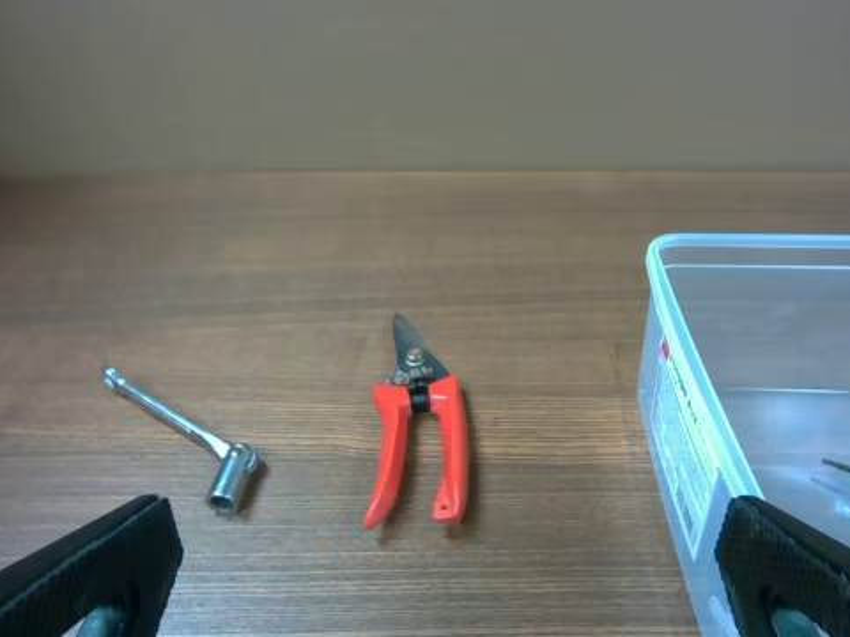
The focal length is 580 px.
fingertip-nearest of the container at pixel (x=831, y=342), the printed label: printed label
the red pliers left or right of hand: left
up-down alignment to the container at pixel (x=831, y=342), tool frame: down: 7.6 cm
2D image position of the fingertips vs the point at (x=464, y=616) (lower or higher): higher
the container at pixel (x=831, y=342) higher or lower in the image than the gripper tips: higher
